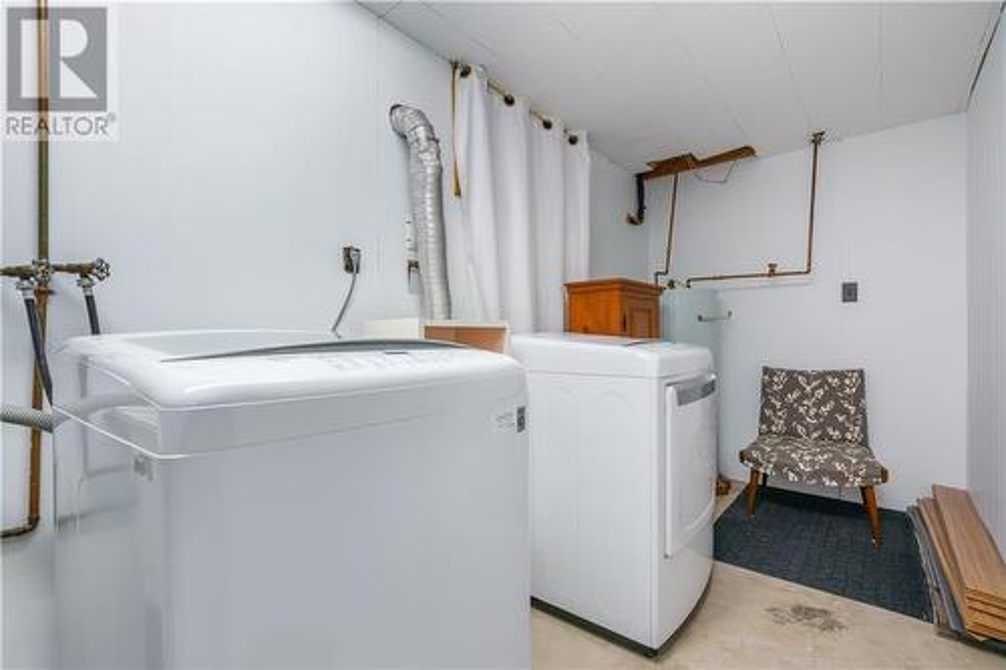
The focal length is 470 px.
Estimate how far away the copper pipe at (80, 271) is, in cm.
106.4
